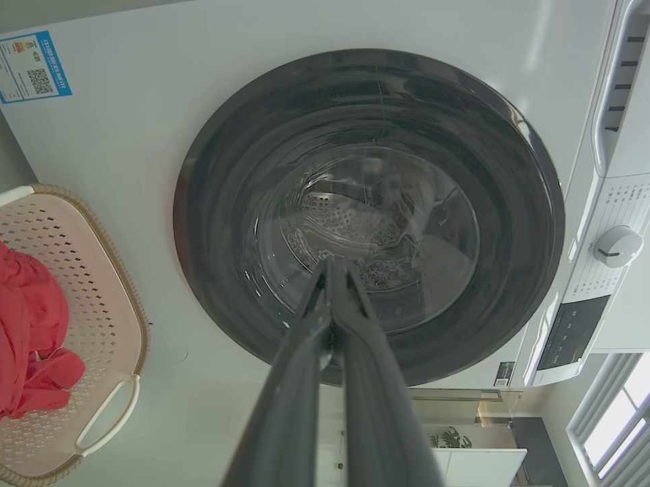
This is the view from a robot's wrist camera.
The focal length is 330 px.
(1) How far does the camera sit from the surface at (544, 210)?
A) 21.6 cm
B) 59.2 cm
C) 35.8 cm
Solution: C
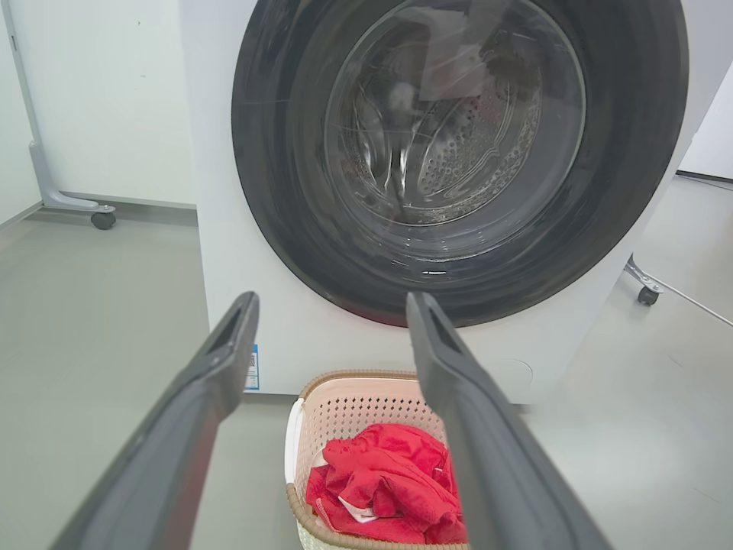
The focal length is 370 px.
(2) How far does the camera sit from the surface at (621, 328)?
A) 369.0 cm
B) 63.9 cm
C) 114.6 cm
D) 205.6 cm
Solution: C
